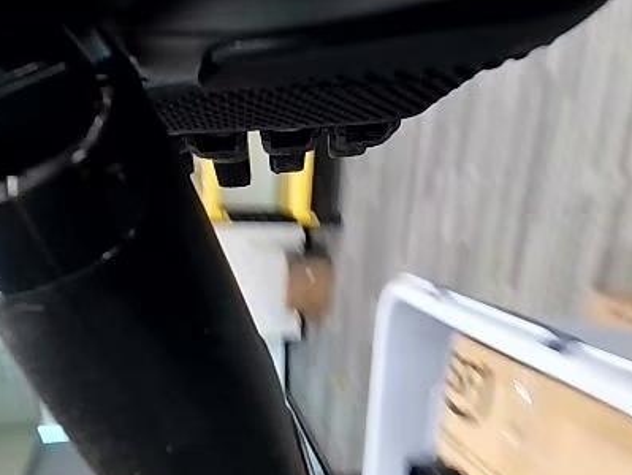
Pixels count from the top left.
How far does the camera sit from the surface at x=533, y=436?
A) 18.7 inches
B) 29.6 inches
A) 18.7 inches
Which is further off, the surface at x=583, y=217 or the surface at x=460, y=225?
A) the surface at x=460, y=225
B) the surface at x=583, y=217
A) the surface at x=460, y=225
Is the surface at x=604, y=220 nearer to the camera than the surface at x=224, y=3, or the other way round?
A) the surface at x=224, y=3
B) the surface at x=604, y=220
A) the surface at x=224, y=3
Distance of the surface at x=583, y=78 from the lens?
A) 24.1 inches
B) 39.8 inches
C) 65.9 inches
B) 39.8 inches
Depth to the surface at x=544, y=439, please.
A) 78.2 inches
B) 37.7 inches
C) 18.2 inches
C) 18.2 inches
